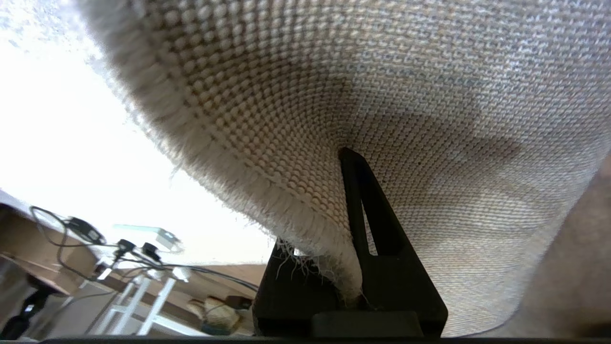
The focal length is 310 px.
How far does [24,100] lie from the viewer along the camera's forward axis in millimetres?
380

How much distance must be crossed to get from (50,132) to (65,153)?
0.050 metres

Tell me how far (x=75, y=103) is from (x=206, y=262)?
50.1cm

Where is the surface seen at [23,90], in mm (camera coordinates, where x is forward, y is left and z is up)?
(361, 326, 102)

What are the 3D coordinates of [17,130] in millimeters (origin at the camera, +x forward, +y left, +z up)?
(458, 423, 71)

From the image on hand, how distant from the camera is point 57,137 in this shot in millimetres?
442

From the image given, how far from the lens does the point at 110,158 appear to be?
448 millimetres

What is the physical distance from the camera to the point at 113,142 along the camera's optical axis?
407 millimetres

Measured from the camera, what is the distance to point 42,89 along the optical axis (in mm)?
347

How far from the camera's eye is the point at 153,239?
65.8 cm

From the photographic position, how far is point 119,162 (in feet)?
1.484

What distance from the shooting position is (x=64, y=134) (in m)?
0.428

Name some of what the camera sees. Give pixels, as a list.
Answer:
- white stand [143, 281]
